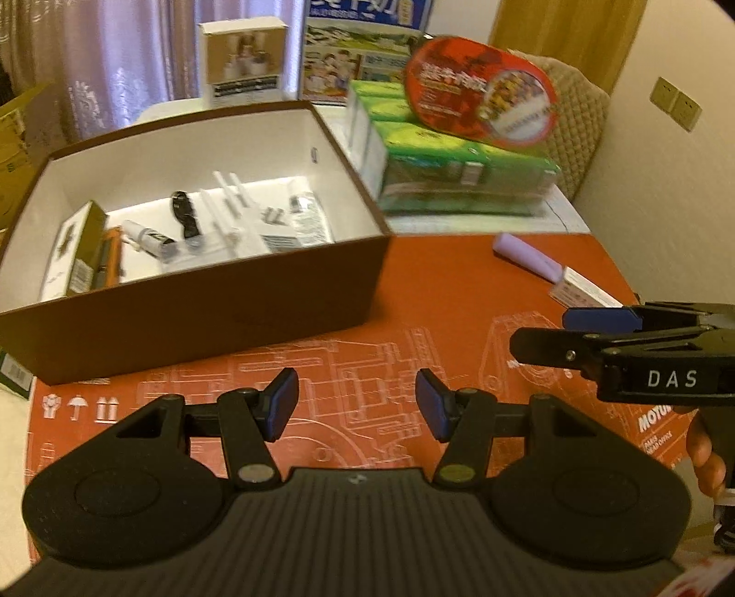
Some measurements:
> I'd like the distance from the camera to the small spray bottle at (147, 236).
Around 32.4 cm.
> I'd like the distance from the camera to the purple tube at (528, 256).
Around 39.7 cm.
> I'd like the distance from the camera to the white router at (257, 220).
Around 31.6 cm.
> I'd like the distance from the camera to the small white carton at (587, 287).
Around 35.2 cm.
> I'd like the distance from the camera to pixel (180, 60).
Around 102.8 cm.
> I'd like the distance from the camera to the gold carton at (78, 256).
Around 26.2 cm.
